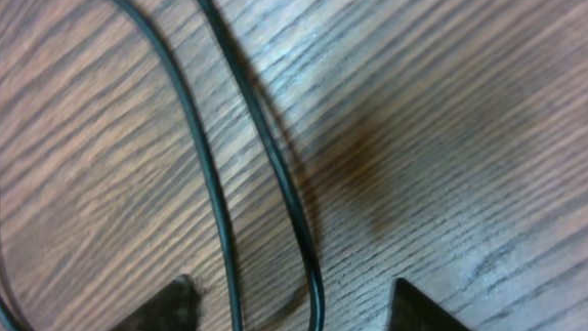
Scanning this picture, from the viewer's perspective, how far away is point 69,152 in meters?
0.131

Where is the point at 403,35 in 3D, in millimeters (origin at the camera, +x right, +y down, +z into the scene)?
(34, -41, 105)

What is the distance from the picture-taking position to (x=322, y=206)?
12.0 centimetres

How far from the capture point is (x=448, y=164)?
0.363 feet

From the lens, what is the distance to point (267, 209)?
0.405 feet

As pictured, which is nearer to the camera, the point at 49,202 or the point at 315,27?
the point at 315,27

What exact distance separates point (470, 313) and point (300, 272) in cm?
6.5

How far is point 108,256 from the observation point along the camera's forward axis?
0.138 meters

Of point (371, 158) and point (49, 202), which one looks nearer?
point (371, 158)

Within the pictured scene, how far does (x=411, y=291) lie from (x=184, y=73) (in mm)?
99

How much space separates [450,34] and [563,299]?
0.101 metres

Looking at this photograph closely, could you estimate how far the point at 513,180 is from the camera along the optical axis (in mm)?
109

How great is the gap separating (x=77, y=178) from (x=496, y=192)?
156 millimetres

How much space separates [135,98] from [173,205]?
0.137 feet

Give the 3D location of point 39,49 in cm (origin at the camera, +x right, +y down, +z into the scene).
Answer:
(-9.4, -4.3, 12.4)

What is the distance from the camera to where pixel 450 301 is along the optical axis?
12.0 centimetres

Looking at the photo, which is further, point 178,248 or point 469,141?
point 178,248

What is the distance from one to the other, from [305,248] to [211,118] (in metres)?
0.058

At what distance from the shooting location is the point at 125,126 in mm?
125

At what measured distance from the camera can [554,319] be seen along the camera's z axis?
11.6 centimetres

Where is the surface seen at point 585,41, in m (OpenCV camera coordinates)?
(0.087, -0.037, 0.098)
